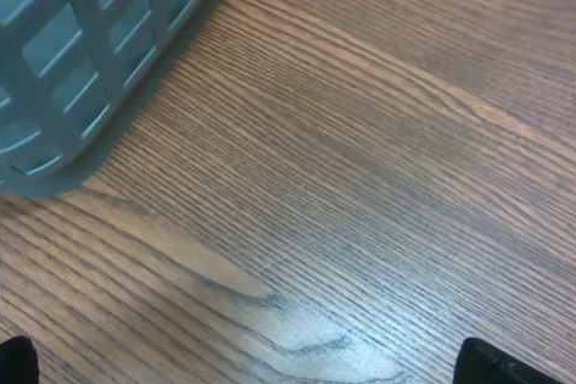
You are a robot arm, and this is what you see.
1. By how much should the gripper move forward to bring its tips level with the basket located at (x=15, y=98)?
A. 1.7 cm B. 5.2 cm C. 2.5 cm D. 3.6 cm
B
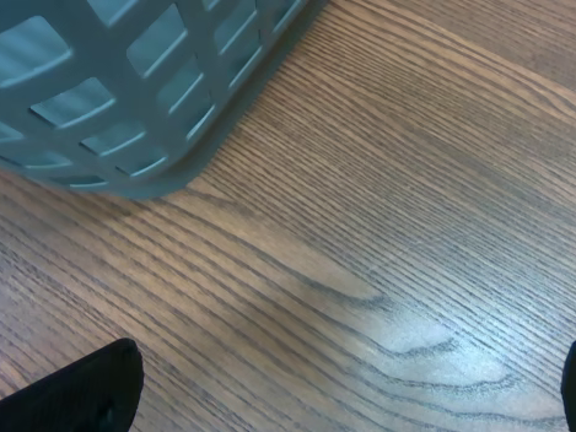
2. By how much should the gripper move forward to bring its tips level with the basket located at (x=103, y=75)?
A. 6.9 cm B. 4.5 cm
B
